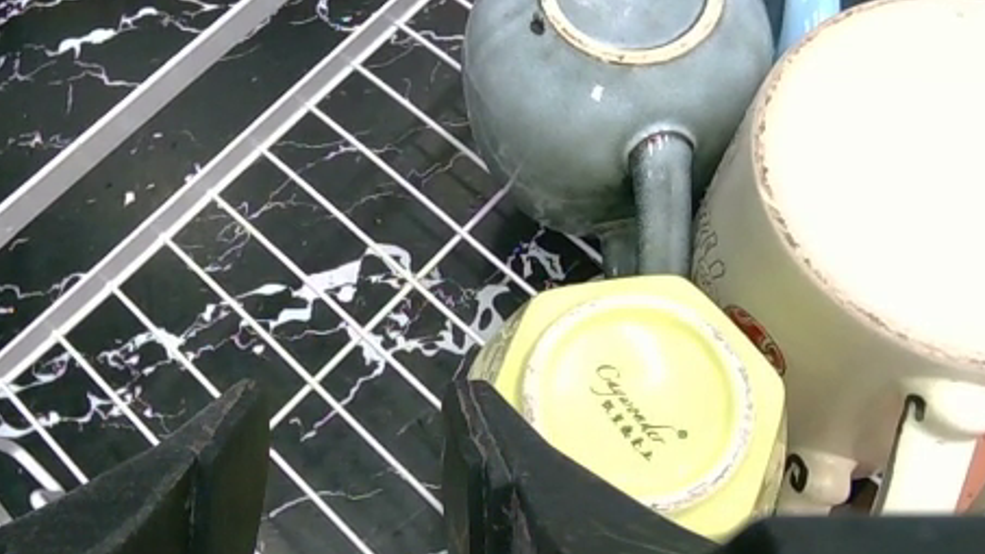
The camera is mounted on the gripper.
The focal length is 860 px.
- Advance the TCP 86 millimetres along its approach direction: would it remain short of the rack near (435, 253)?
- Yep
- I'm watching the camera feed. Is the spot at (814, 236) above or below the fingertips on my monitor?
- The spot at (814, 236) appears above the fingertips in the photo.
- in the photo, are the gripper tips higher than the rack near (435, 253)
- Nope.
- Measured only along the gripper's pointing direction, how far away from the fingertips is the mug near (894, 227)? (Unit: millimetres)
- 46 millimetres forward.
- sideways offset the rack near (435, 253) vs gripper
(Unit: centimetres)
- About 2.5 centimetres right, I think.
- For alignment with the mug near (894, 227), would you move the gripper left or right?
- Right, no doubt.
